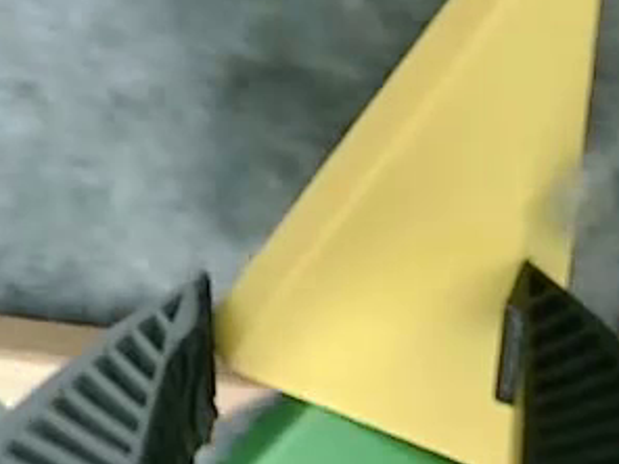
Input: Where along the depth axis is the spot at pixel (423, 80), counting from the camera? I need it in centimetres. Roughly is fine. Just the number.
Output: 11
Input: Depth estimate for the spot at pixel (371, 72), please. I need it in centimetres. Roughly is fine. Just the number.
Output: 12
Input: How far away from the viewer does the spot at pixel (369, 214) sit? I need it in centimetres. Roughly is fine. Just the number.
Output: 11
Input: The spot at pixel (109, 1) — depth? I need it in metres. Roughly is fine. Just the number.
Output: 0.12
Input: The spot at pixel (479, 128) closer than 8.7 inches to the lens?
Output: yes
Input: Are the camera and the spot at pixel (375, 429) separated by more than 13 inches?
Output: no
